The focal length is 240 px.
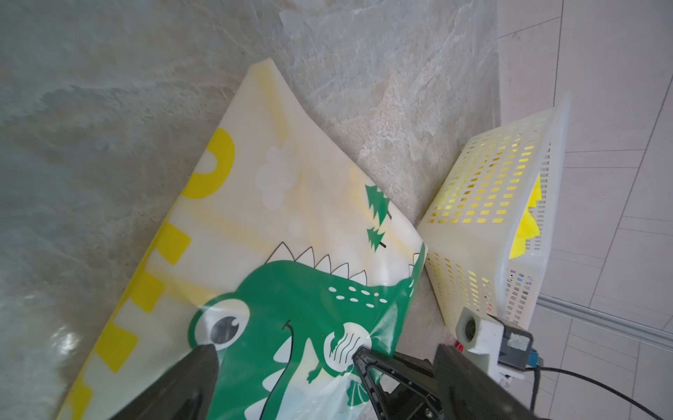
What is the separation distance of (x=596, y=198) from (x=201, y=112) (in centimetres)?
74.2

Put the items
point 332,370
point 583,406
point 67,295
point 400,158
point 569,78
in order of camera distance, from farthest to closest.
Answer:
point 583,406, point 569,78, point 400,158, point 332,370, point 67,295

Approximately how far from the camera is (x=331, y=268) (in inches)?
6.84

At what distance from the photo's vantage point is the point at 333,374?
0.195m

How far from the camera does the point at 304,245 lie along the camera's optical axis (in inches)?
6.17

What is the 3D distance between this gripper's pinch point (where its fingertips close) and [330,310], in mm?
85

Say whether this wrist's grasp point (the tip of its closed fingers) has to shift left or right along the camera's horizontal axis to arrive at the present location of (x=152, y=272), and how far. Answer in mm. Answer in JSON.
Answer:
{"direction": "left", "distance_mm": 85}

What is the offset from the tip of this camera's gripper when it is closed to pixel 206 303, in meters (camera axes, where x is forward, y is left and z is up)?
(0.028, 0.065, 0.007)

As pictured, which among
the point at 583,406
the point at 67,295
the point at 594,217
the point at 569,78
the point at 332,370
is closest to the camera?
the point at 67,295

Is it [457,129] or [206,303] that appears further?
[457,129]

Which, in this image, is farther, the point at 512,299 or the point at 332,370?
the point at 512,299

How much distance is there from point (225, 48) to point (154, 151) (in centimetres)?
6.3

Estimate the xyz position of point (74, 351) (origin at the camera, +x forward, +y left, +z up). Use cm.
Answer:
(10.5, 11.5, -5.7)

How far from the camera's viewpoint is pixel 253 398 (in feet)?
0.476

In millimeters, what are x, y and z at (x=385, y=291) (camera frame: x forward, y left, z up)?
(218, -51, -65)

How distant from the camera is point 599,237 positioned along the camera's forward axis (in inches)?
21.90

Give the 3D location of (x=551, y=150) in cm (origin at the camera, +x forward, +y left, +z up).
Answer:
(32.6, -30.8, 8.7)

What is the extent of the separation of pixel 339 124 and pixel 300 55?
0.051 m

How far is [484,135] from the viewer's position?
0.312 metres

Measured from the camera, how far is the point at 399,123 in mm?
237

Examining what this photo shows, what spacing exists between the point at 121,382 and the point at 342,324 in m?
0.135

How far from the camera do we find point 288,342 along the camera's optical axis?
15.9 cm

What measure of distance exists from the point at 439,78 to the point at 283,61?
21.6 centimetres

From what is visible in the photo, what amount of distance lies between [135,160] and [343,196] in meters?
0.122

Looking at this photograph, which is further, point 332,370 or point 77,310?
point 332,370

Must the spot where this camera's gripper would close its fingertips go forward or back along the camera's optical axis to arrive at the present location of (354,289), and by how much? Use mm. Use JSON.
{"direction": "forward", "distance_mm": 98}

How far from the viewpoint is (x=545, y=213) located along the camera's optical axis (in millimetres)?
400
